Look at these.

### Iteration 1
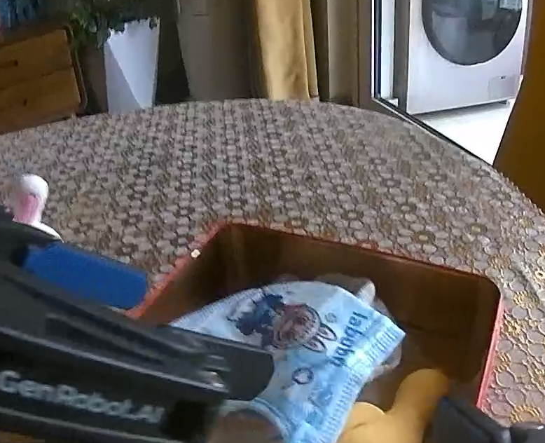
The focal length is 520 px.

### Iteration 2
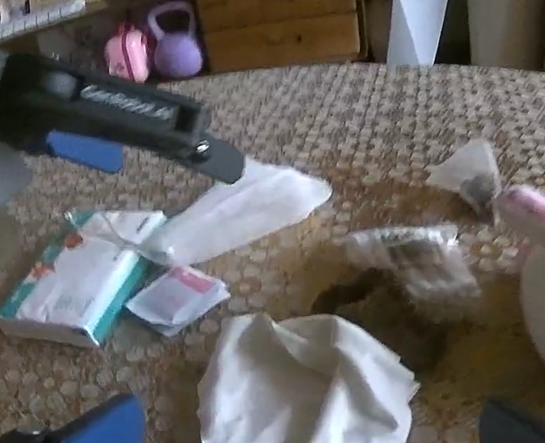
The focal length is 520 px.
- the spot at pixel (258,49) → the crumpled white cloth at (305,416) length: 1564 mm
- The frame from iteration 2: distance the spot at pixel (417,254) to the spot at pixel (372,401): 97 mm
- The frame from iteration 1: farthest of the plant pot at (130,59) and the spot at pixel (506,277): the plant pot at (130,59)
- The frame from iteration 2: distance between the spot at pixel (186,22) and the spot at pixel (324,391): 1635 mm
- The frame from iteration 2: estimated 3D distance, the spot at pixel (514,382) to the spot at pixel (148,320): 205 mm
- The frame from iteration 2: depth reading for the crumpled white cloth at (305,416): 219 mm
